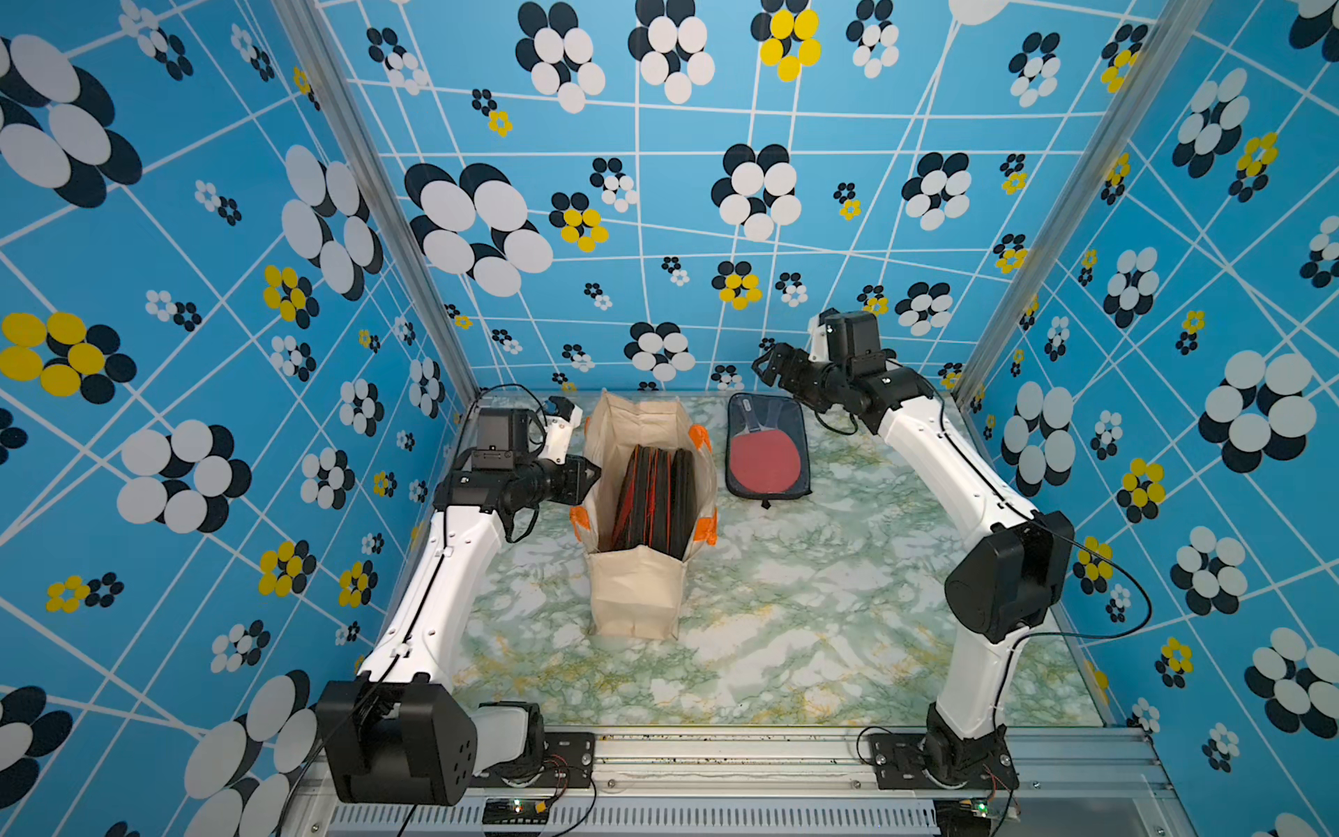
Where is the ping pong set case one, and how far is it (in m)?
(766, 459), 1.080 m
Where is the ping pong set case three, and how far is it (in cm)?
(658, 461), 90.1 cm
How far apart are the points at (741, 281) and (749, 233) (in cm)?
10.2
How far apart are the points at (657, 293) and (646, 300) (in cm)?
3.2
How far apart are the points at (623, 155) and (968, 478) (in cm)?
73.3
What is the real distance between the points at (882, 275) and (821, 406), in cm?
40.6
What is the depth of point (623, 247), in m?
0.98
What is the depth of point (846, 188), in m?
0.90
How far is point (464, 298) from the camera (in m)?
1.06
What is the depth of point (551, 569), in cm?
95.2
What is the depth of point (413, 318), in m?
1.03
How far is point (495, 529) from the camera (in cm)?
53.5
